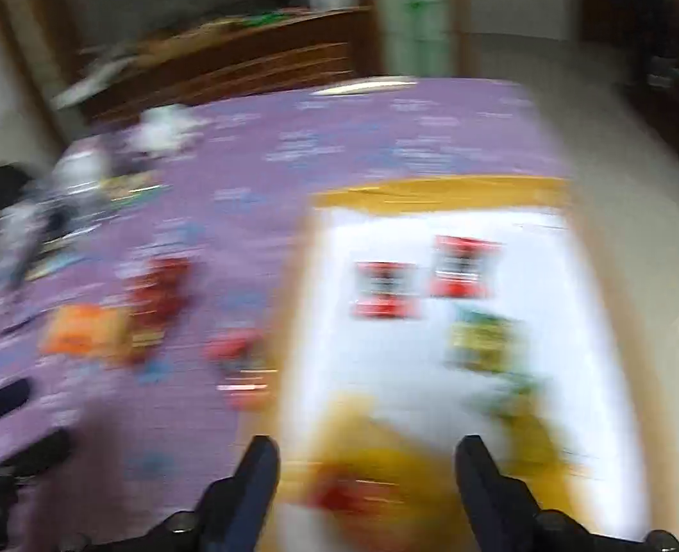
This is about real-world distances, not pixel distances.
The spot at pixel (x=90, y=365) and the spot at pixel (x=297, y=104) sit about twenty-one inches from each other.
In the depth comparison of the spot at pixel (x=297, y=104) and the spot at pixel (x=495, y=127), the closer one is the spot at pixel (x=495, y=127).
From the spot at pixel (x=495, y=127) to the spot at pixel (x=671, y=372) it is forty-one inches.
The spot at pixel (x=462, y=159) appears at a camera distance of seventeen inches.
